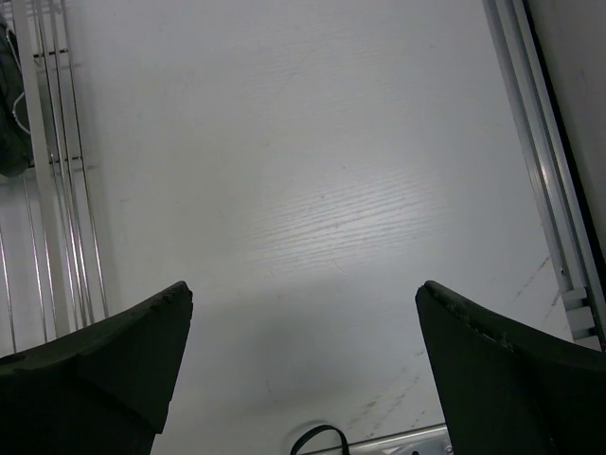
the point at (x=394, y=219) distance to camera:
35.5 cm
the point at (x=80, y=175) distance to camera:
36.1 cm
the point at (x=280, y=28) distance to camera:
36.8 cm
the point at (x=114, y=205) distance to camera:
35.9 cm
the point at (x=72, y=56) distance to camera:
36.9 cm
